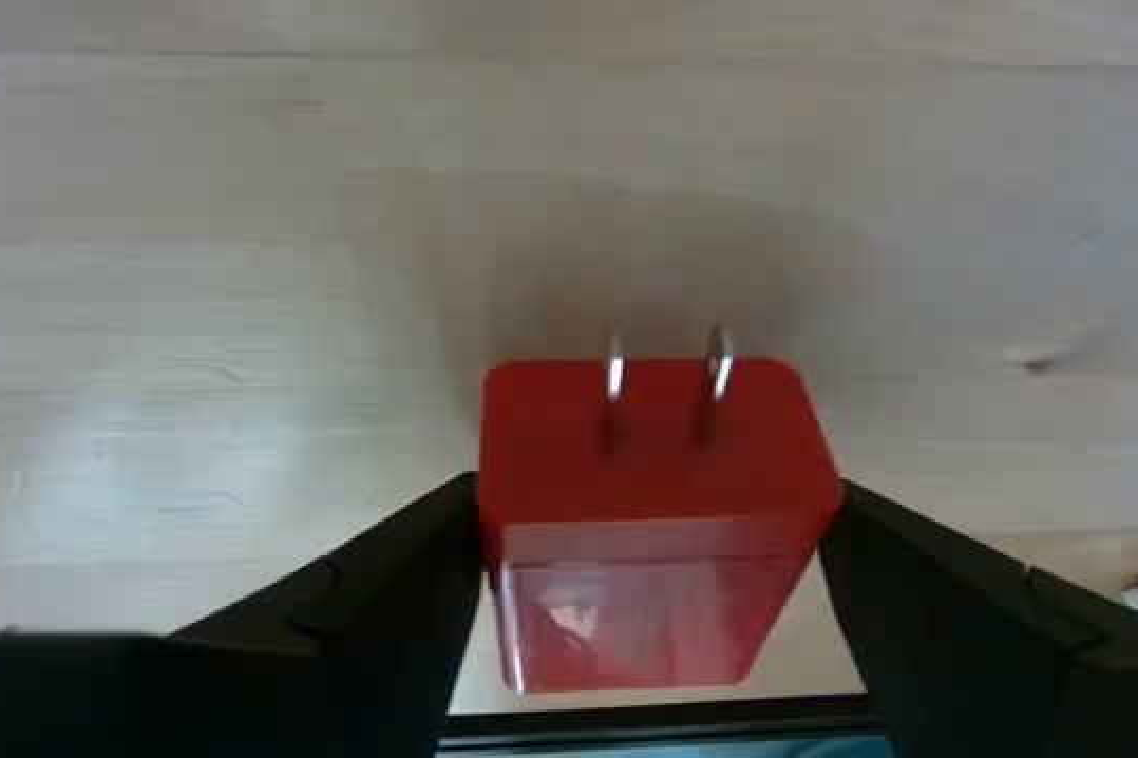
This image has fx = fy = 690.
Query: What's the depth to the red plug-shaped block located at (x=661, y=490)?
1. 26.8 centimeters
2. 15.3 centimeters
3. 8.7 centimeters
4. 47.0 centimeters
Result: 3
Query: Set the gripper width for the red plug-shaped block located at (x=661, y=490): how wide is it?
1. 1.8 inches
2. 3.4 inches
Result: 1
